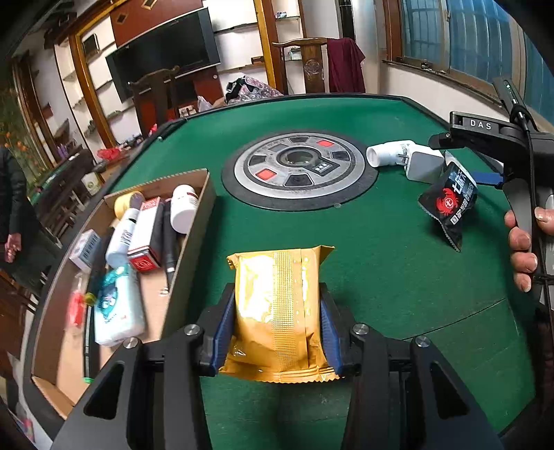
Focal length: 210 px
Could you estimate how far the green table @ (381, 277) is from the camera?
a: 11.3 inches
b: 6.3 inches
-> b
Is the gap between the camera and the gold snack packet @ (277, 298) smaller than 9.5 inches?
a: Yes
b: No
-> a
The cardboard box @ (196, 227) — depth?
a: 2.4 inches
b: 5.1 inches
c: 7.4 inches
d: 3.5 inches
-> c
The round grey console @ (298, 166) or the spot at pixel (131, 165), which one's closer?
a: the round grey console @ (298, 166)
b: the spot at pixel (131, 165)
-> a
